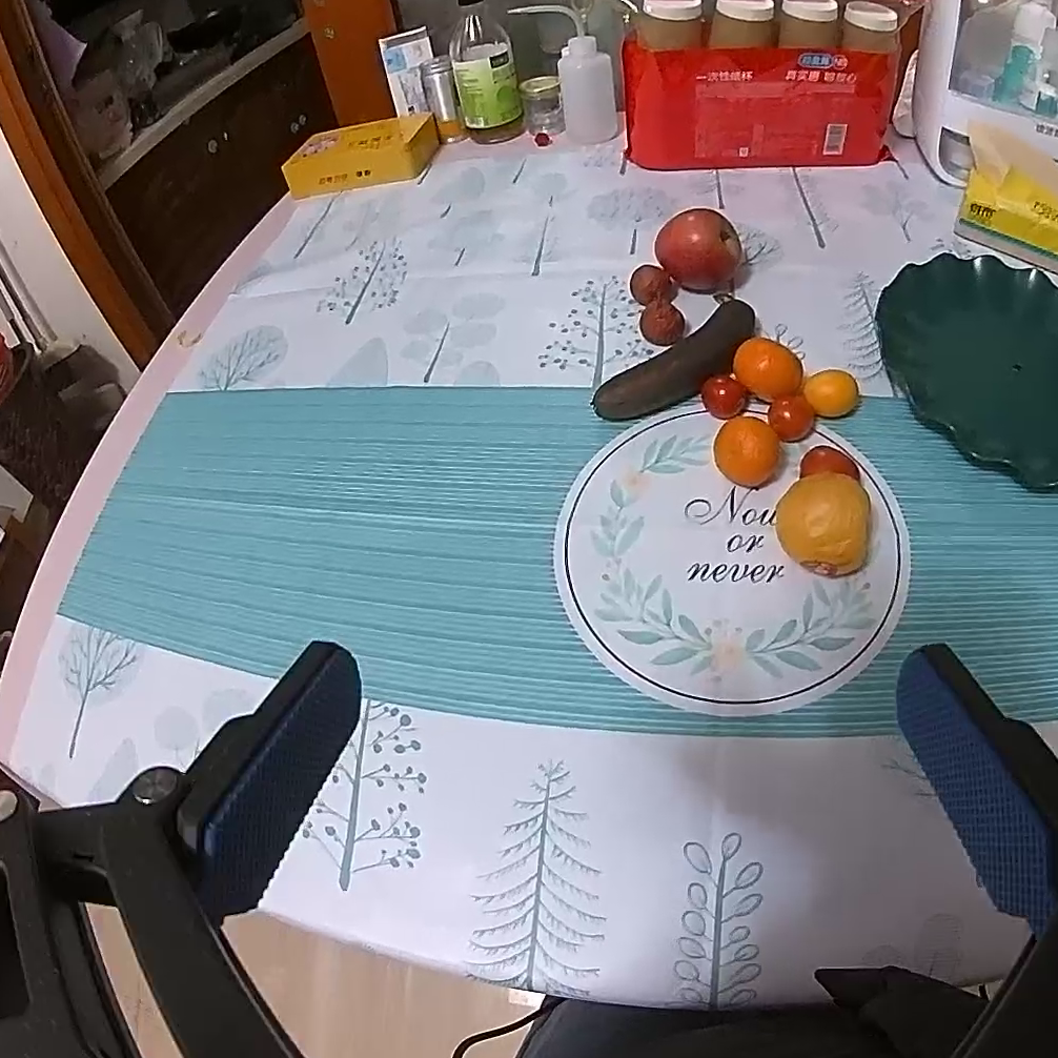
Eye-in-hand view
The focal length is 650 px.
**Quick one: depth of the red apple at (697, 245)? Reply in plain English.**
The camera is 45.4 cm from the red apple at (697, 245).

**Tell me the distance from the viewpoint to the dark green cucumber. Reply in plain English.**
Somewhere near 40.5 cm.

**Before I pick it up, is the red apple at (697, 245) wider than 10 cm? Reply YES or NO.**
NO

